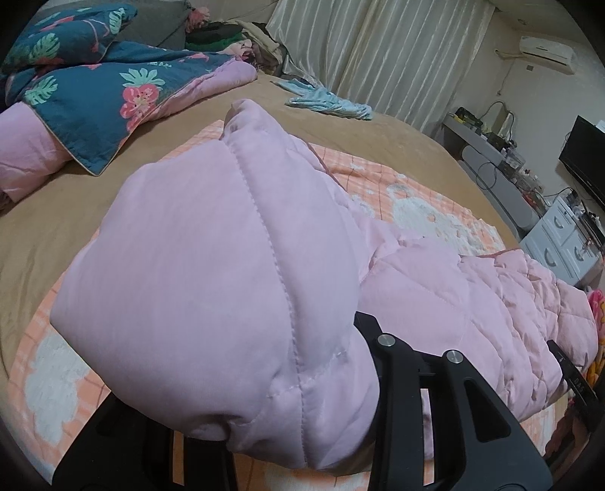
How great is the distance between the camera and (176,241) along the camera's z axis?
5.5 centimetres

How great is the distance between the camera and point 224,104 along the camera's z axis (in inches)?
27.52

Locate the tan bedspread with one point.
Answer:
(57,222)

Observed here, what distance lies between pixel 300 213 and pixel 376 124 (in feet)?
3.928

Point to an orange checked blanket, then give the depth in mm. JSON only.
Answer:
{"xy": [427, 211], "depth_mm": 524}

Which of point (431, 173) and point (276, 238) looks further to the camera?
point (431, 173)

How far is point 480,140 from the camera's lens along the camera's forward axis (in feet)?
5.231

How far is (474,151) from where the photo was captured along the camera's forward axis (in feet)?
5.427

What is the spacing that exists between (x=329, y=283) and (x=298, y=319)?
0.52 inches

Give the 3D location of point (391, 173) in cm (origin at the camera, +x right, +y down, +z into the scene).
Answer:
(24.2, -18.2, 57.9)

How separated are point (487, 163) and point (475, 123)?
3.195 feet

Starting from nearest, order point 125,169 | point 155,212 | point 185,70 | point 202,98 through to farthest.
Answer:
point 155,212
point 125,169
point 185,70
point 202,98

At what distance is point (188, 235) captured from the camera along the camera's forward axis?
5.6cm

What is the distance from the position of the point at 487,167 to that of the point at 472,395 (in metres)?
2.223

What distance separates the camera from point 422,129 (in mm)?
2310

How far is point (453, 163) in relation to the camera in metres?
1.095

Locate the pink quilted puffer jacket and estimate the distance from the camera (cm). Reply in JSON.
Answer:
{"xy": [212, 264], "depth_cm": 5.4}

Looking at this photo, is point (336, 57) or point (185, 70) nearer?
point (185, 70)

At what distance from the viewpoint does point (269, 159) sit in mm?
72

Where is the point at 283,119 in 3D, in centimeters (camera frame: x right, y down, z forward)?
(-6.1, -40.9, 70.5)
